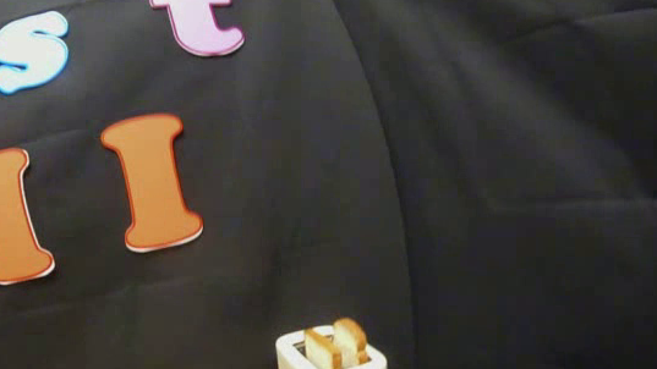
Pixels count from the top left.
Query: What's the camera's distance to the spot at pixel [536, 358]?
Result: About 63.6 centimetres
Query: what is distance of the spot at pixel [3, 202] to the camera
Result: About 58.8 centimetres
Query: Tell me the distance from the viewpoint to the spot at pixel [437, 198].
Result: About 85.8 centimetres
Query: How far is the spot at pixel [217, 235] from me, looking through this camera?
Result: About 77.8 centimetres
Query: the depth at the spot at pixel [220, 284]?
Result: About 77.0 centimetres
Query: depth from camera for the spot at pixel [463, 321]
Result: About 79.7 centimetres
Query: Camera-to-spot at pixel [322, 317] range?
Result: About 85.4 centimetres
Query: I want to know how far the spot at pixel [217, 235] is from the spot at pixel [536, 358].
Result: About 72.9 centimetres
